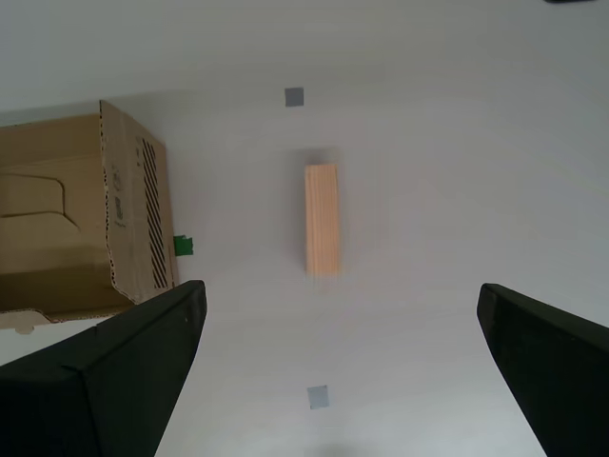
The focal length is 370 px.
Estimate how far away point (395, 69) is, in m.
0.482
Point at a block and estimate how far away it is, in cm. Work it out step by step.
Position in the image: (323, 219)
Opposite edges: (321, 162), (323, 275)
Apparent span = sqrt((323 - 321)^2 + (275 - 162)^2) = 113 px
Physical span: about 12.5 cm
Distance = focal length * physical span / apparent span = 370 * 12.5 / 113 = 40.9 cm
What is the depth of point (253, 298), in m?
0.460
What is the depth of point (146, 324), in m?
0.075
